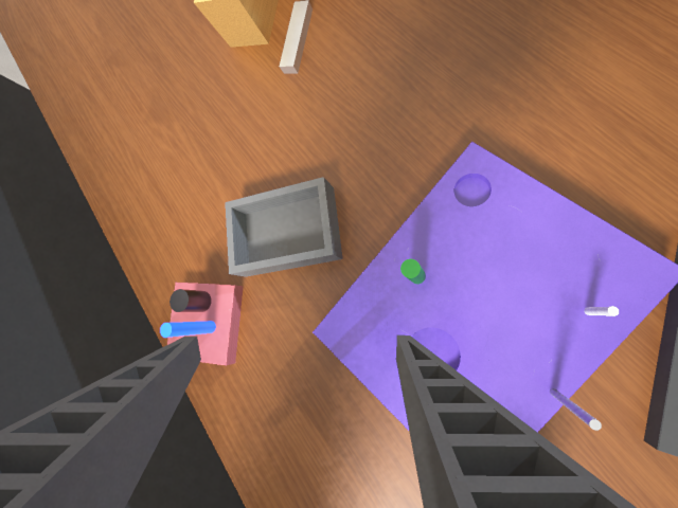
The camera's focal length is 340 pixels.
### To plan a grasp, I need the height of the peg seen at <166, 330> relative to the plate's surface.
5.5 cm

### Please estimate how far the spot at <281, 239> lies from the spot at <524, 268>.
21.2 cm

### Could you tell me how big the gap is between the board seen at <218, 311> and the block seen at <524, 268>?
9.0 cm

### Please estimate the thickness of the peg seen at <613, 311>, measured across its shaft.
0.5 cm

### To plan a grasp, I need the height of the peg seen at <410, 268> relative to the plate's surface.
5.0 cm

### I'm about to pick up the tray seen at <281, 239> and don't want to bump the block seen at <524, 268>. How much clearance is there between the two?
3.0 cm

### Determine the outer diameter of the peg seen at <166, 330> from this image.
1.2 cm

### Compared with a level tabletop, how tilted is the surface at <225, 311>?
1°

